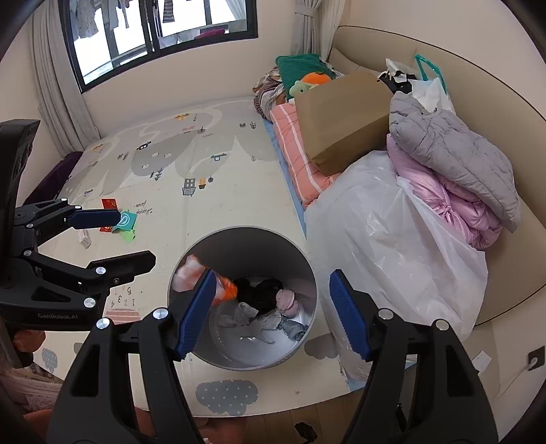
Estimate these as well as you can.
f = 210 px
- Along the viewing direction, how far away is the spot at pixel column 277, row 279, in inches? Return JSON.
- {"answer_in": 20.3}
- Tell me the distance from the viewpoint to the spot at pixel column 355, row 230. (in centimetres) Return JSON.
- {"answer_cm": 36.6}
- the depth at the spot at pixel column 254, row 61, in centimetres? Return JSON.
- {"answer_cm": 119.5}
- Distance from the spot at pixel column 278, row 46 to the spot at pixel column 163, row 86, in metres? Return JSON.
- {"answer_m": 0.896}
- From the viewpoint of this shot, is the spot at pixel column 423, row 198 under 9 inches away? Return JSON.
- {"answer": false}
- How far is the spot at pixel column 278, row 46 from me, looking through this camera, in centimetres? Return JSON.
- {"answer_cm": 111.9}
